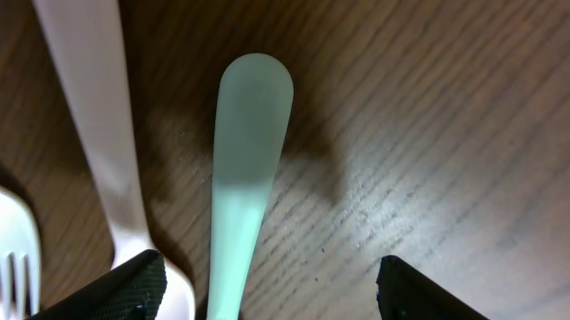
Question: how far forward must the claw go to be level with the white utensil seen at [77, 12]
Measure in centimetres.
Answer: 2.7

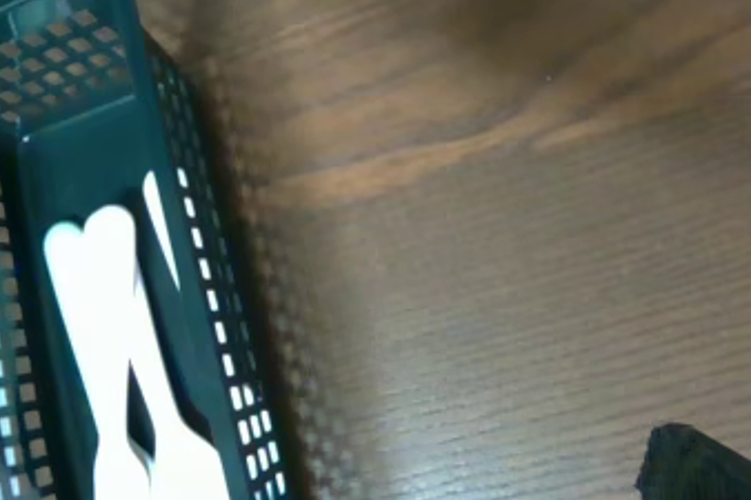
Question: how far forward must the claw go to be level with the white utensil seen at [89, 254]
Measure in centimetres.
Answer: 21.6

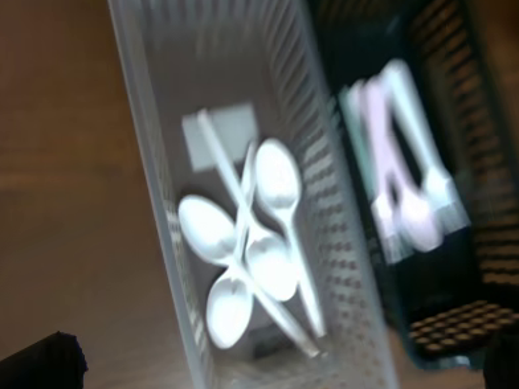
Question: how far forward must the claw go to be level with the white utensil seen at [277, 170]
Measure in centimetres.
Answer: 26.5

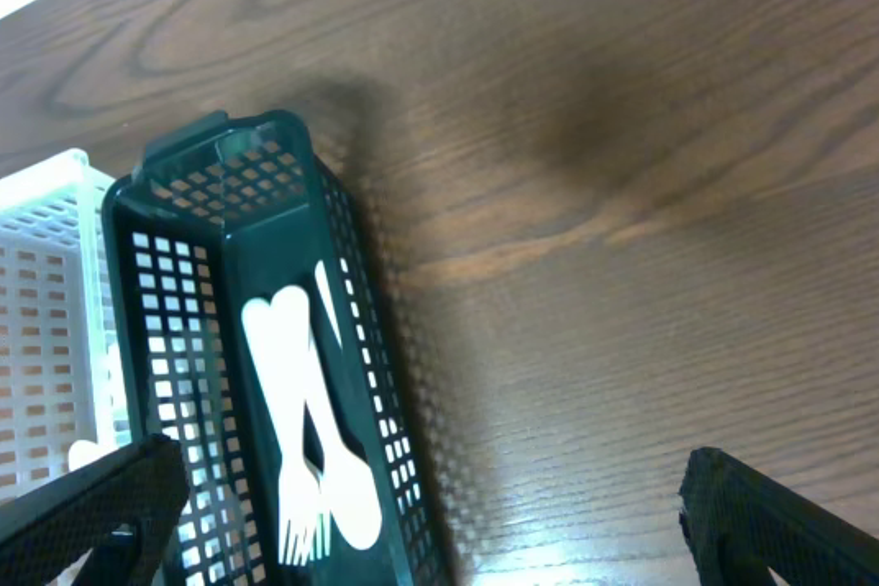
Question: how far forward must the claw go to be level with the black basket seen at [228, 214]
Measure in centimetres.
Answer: 25.0

